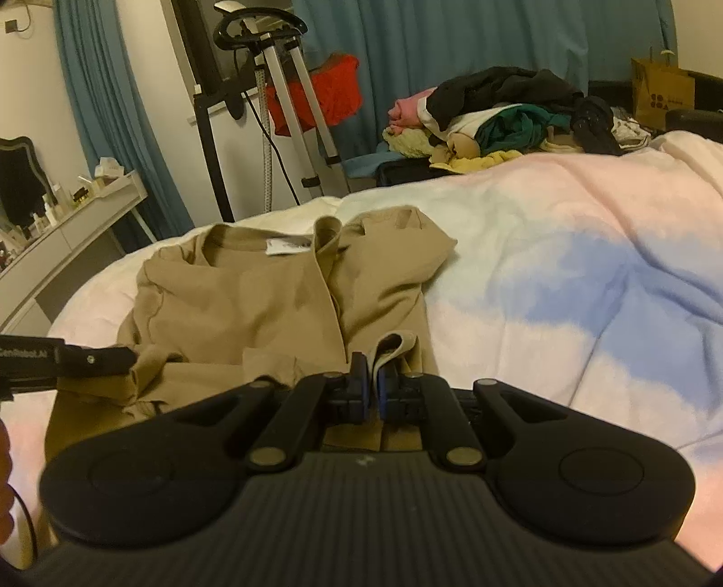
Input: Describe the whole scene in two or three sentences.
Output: A brownish-tan garment lies on a bed with pale, multicoloured bedding, with a black gripper in front of it and another black device at the left edge. Behind the bed are a heap of clothes, a tall stand with a red cloth near it, and blue curtains. A white dressing table with small bottles and a dark-framed mirror stands on the left.
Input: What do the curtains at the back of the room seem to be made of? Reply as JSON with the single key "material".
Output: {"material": "fabric"}
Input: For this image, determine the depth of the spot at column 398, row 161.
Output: about 102.7 cm
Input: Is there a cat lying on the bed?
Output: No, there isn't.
